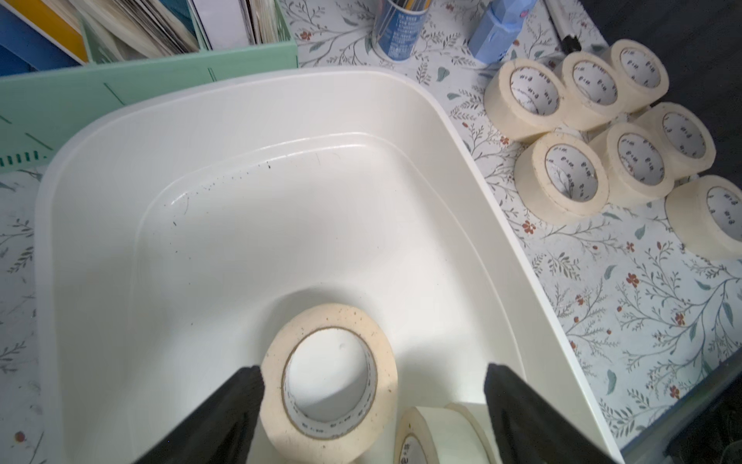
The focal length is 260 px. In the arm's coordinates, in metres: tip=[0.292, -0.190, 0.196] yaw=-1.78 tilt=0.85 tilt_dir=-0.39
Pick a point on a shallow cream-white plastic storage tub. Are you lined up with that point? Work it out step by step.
Shallow cream-white plastic storage tub: at (245, 200)
Where the gripper would land if lowered straight down: (336, 353)
Offset right in the picture ~ -0.104 m
Offset up in the picture ~ 0.145 m
Picture right, in the arm's axes = (cos(yaw), sin(yaw)) = (cos(-1.78), sin(-1.78)) = (-0.208, -0.978)
Picture up, in the arm's axes = (-sin(yaw), cos(yaw)) = (0.978, -0.208)
Move = offset right * picture right + offset up * picture up = -0.104 * (-0.208, -0.978) + 0.145 * (0.978, -0.208) = (0.163, 0.072) m
Goal = tip + move = (0.292, -0.190) + (0.163, 0.072) = (0.455, -0.118) m
Distance to move = sqrt(0.163**2 + 0.072**2) = 0.178 m
Lined up (within 0.02 m)? 0.178 >= 0.02, so no
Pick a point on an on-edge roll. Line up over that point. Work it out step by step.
On-edge roll: at (560, 173)
Where the gripper would land if lowered straight down: (336, 353)
Offset right in the picture ~ 0.320 m
Offset up in the picture ~ 0.225 m
Picture right, in the arm's axes = (cos(yaw), sin(yaw)) = (cos(-1.78), sin(-1.78)) = (-0.208, -0.978)
Picture up, in the arm's axes = (-sin(yaw), cos(yaw)) = (0.978, -0.208)
Move = offset right * picture right + offset up * picture up = 0.320 * (-0.208, -0.978) + 0.225 * (0.978, -0.208) = (0.153, -0.360) m
Goal = tip + move = (0.292, -0.190) + (0.153, -0.360) = (0.445, -0.550) m
Distance to move = sqrt(0.153**2 + (-0.360)**2) = 0.391 m
Lined up before the move (within 0.02 m)? 0.391 >= 0.02, so no
